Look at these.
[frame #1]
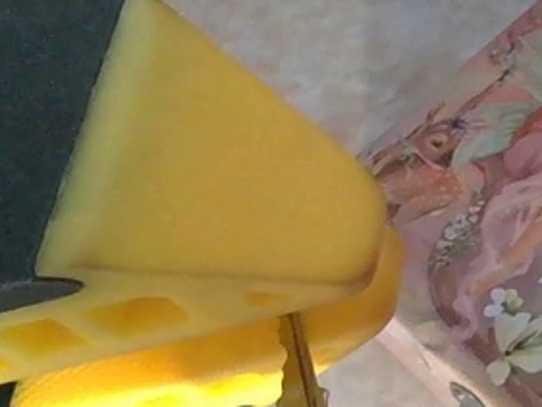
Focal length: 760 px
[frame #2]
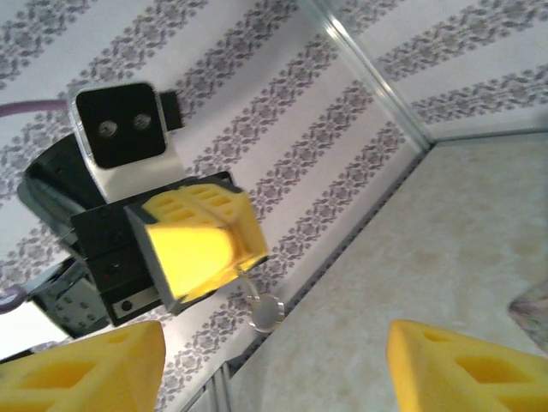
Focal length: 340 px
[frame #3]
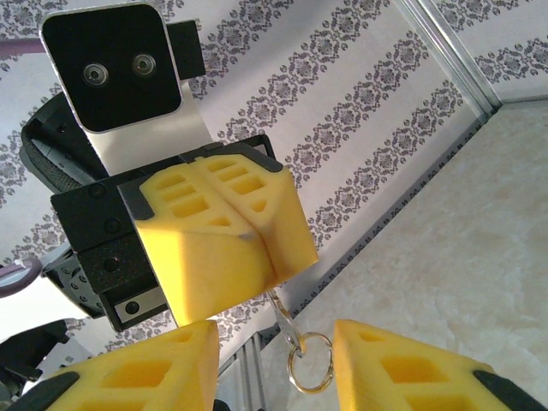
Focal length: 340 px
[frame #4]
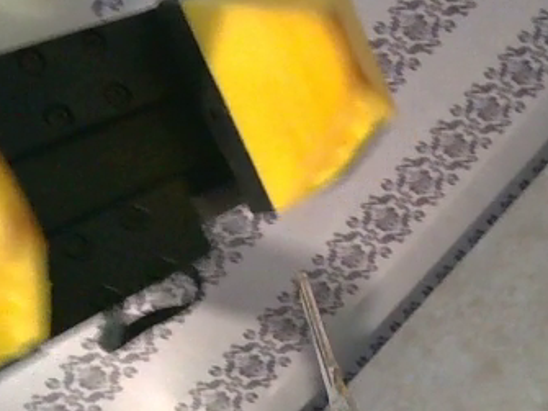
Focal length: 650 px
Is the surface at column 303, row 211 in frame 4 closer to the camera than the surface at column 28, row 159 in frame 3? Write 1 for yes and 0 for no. 0
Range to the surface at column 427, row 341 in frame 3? 439 millimetres
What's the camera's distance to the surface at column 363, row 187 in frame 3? 754 millimetres
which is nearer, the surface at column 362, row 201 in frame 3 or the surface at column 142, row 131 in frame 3 the surface at column 142, row 131 in frame 3
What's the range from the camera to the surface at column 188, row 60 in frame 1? 85 millimetres
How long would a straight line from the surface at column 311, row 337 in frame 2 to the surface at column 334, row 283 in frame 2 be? 123 millimetres
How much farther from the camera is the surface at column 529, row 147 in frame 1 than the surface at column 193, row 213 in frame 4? 106 millimetres
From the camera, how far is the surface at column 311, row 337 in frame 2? 633 millimetres
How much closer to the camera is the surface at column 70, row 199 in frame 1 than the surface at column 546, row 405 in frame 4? 393 millimetres
